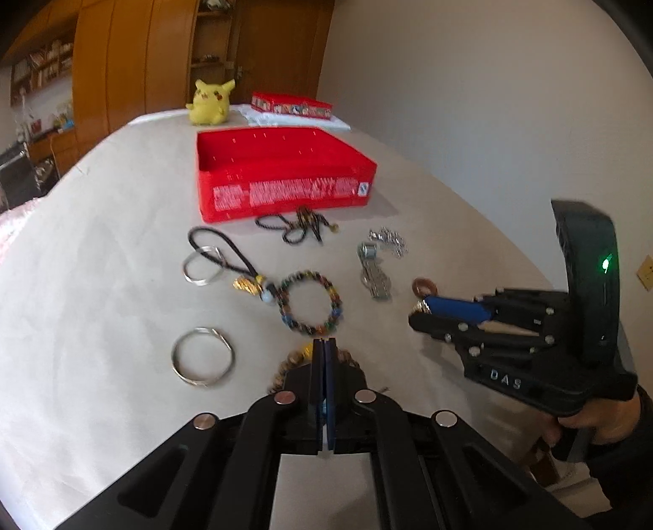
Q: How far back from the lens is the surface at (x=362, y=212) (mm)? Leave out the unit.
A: 377
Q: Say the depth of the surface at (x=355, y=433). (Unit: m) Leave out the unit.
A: 0.065
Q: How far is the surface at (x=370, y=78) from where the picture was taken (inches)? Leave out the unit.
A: 61.9
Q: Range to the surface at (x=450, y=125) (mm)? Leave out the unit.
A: 1080
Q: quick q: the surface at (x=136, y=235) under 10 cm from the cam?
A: No.
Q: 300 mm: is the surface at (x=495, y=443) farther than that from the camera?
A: No.
